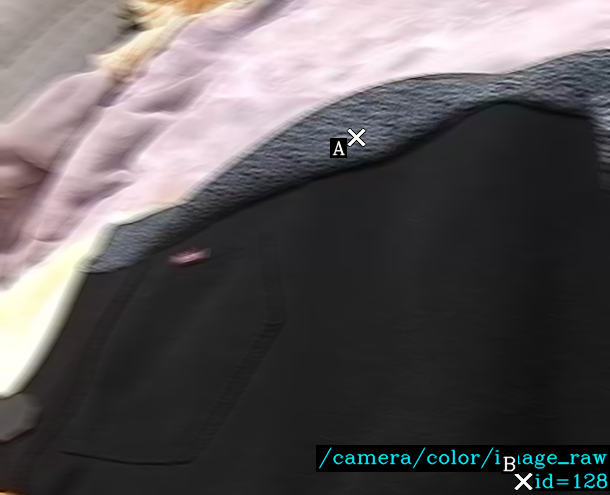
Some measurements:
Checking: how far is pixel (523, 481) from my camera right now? That's 0.101 metres.
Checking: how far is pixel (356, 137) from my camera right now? The camera is 0.223 metres from pixel (356, 137).
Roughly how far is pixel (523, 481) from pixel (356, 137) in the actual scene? Roughly 0.152 metres in a straight line.
